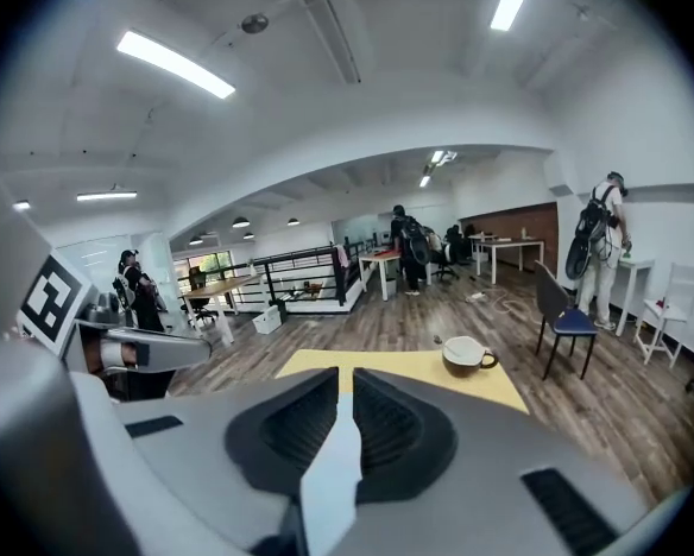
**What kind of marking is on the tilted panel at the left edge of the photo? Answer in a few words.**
Black-and-white square fiducial marker

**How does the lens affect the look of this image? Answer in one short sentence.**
The wide fisheye lens bends straight lines and leaves dark corners.

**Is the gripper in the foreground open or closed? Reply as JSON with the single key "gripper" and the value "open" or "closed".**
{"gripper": "closed"}

**Distance of the cup at <467, 354> from camera < 0.6 feet?**
No

**The surface at <267, 160> is how far from the cup at <467, 354>, in feet? Round it.**
11

**Pick the nearer of the surface at <349, 311> and the surface at <320, 335>.**
surface at <320, 335>

**In three-dimensional space, how far apart are the surface at <226, 379> and the surface at <449, 345>, in feet? Round it.**
7

